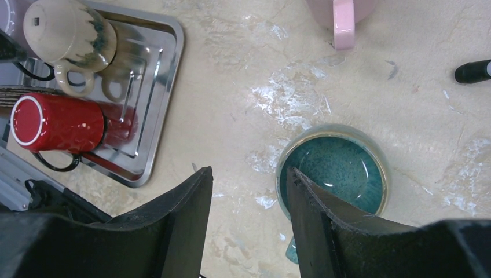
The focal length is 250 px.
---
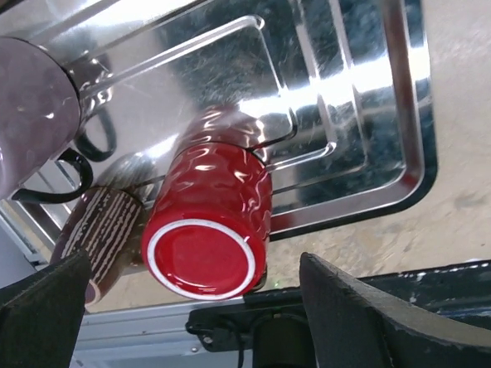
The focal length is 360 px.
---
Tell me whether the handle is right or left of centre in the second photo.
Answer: left
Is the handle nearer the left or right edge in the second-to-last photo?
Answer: right
